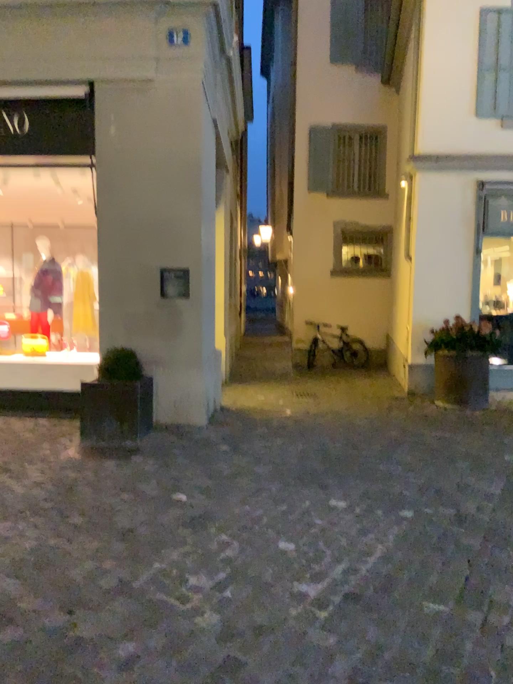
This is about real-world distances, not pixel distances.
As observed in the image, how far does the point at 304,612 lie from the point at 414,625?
41 cm

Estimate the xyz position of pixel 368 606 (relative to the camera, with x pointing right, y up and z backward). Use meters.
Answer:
(0.45, -1.08, -2.26)

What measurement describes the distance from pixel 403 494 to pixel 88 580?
81.5 inches

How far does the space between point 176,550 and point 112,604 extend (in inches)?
20.1

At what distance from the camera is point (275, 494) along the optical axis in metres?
3.60

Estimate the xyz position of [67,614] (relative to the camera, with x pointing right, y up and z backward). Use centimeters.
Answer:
(-73, -108, -220)

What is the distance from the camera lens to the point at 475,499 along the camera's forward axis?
3594mm

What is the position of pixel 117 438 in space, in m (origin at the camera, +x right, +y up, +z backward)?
(-1.16, -0.87, -4.77)

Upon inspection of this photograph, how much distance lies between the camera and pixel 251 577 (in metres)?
2.47

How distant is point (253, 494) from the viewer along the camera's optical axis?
3590 millimetres

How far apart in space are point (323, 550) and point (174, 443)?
225cm

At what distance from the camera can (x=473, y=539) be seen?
117 inches

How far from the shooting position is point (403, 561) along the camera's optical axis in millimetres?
2678

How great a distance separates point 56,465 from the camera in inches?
161

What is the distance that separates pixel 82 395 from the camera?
16.4 feet

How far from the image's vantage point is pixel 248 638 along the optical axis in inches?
80.4
